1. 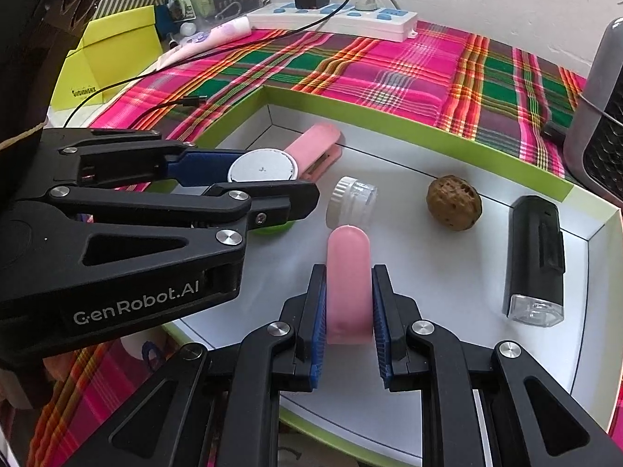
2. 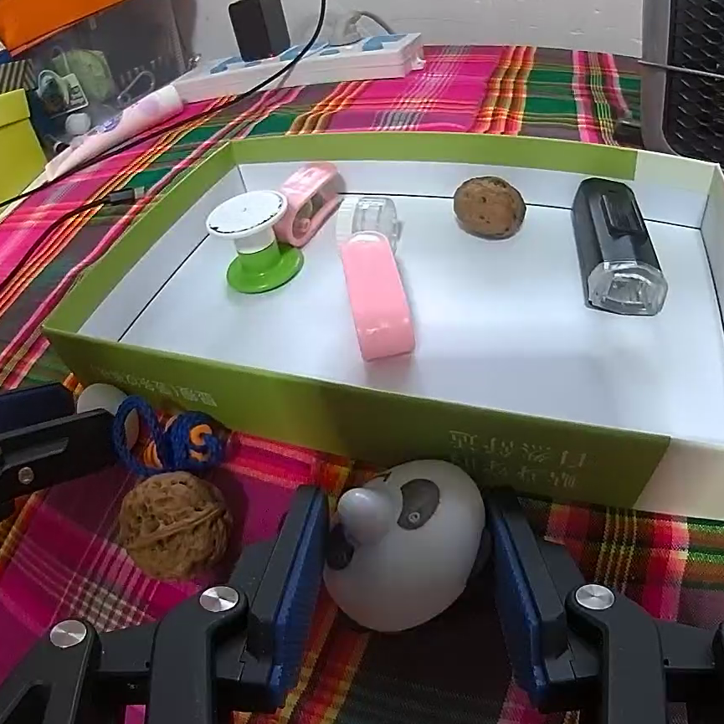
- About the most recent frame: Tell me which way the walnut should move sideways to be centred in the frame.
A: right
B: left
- A
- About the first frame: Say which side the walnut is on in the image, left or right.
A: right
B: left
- A
